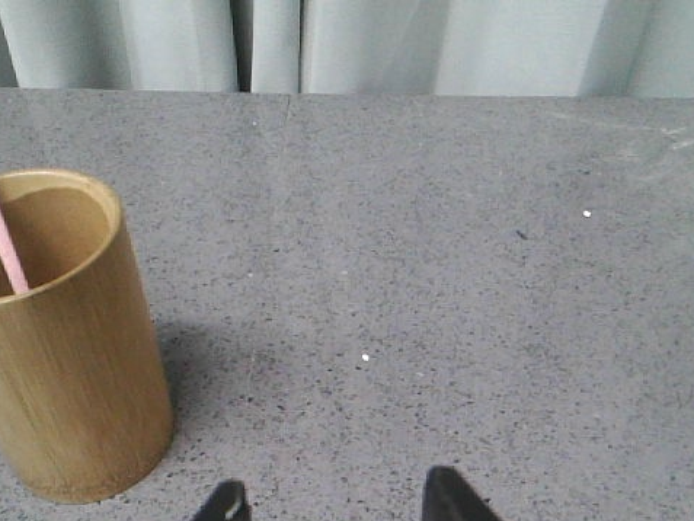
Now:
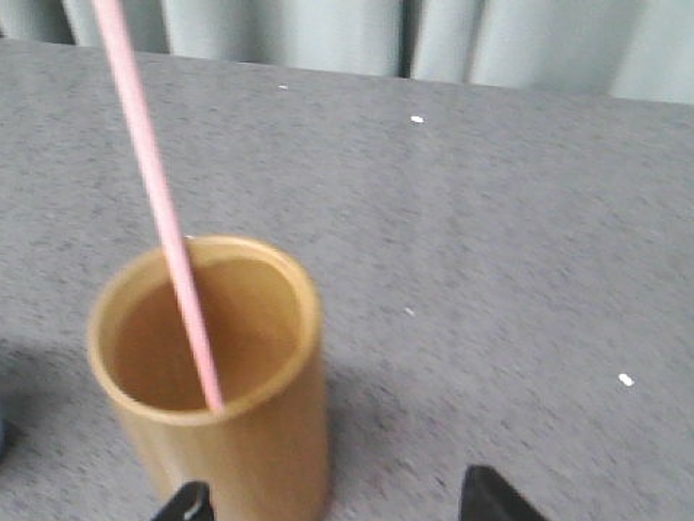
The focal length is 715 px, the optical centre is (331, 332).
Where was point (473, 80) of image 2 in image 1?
[305, 90]
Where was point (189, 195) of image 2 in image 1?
hidden
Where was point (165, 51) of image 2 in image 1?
[12, 85]
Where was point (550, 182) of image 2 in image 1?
[375, 163]
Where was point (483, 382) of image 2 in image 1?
[319, 323]
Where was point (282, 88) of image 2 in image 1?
[127, 106]
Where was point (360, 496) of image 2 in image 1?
[204, 428]
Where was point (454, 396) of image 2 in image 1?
[292, 338]
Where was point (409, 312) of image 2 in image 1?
[249, 275]
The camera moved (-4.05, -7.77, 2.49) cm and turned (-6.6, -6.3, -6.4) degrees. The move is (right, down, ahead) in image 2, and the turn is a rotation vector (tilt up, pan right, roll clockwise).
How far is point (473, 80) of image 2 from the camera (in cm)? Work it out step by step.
Same point in image 1: (305, 90)
Lens distortion: small
With the camera's turn undone = (305, 90) rotated by (6.6, 6.3, 6.4) degrees = (418, -4)
Parallax in y = -4 - 80 = -84 px
Pixels from centre = -4 - 332 = -336 px
Depth = (focal length * move down - pixels from centre * move ahead) / parallax = (715 * (-7.77) - (-336) * 2.49) / (-84) = (-5555.55 - (-836.64)) / (-84) = -4718.91 / (-84) = 56.2 cm
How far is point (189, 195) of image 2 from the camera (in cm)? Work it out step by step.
Same point in image 1: hidden, so can't triangulate
Estimated depth: about 48.1 cm
